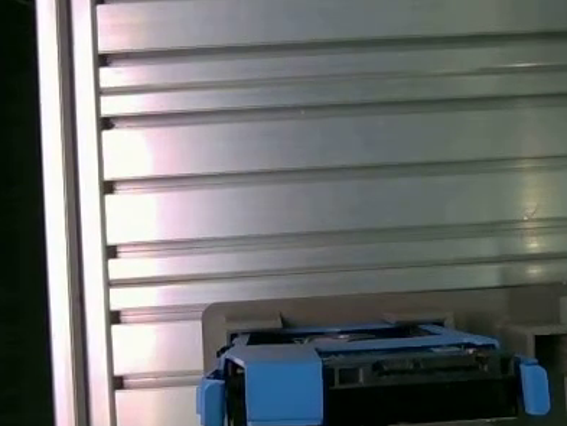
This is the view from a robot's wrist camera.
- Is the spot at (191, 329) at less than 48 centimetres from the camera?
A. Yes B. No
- A
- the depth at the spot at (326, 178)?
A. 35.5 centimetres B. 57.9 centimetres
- A
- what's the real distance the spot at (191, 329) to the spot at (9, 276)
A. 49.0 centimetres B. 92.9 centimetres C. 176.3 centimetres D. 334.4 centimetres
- B
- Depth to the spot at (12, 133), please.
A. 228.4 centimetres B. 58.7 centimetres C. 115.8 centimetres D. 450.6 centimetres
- C
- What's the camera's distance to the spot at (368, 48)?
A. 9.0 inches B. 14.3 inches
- B
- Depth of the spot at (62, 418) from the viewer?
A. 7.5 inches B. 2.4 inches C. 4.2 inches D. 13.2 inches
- D
